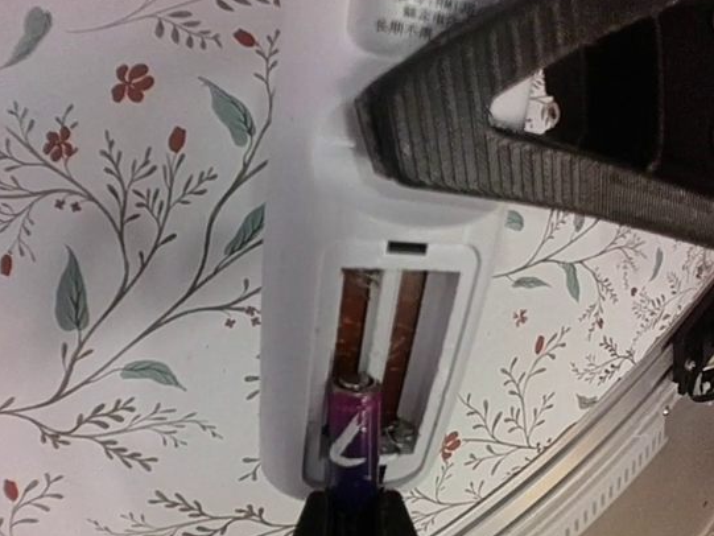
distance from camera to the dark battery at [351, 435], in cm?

8.1

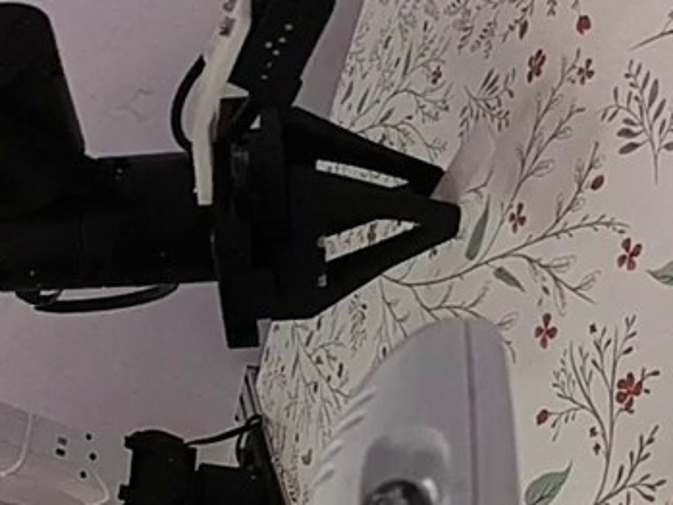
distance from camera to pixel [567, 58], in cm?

28.3

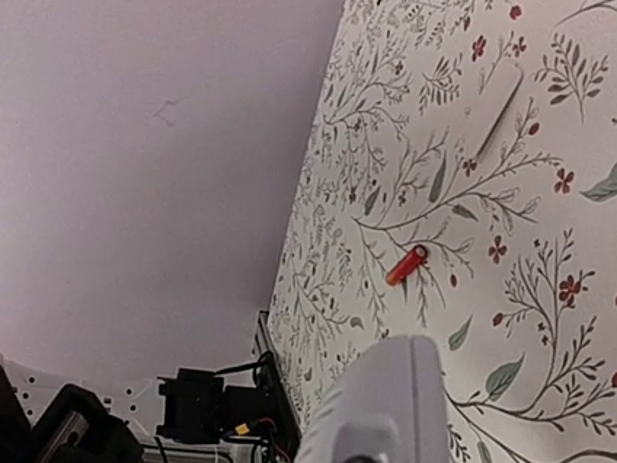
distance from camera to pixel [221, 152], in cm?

71.4

